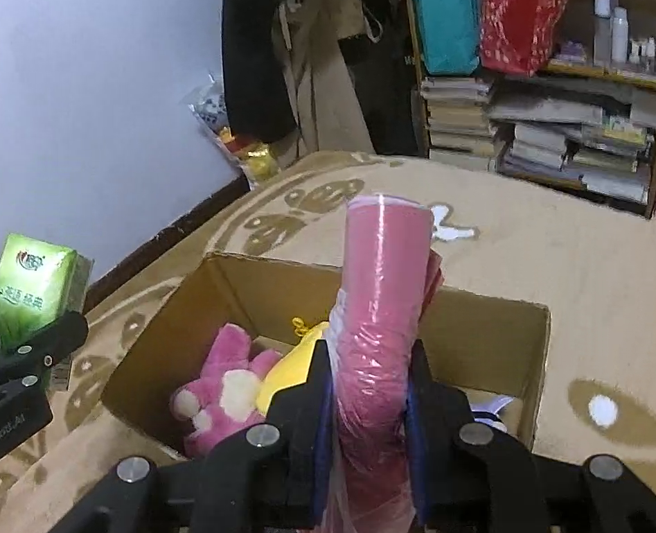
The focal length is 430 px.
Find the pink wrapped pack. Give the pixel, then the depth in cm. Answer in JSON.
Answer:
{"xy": [373, 394], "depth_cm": 9.8}

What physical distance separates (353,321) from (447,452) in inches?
1.61

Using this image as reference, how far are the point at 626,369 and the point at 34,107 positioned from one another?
1296 millimetres

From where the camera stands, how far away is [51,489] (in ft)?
0.984

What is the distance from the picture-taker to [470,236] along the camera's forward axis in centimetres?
44.4

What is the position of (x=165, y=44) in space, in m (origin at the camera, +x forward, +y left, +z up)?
(1.081, 0.498, 0.646)

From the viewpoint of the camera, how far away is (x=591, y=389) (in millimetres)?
277

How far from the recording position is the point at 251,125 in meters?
1.165

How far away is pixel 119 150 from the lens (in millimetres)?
1117

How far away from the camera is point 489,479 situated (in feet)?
0.207

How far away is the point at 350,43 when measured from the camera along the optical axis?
42.76 inches

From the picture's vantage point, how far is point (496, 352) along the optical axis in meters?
0.256

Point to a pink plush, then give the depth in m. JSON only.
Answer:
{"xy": [217, 394], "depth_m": 0.298}

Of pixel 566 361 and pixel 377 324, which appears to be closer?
pixel 377 324

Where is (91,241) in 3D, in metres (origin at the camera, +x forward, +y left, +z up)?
(1.149, 0.717, 0.066)

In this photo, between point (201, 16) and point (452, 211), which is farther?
point (201, 16)

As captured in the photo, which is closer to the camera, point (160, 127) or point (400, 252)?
point (400, 252)

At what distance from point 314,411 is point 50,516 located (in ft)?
1.212

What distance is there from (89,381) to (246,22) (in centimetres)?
96.2
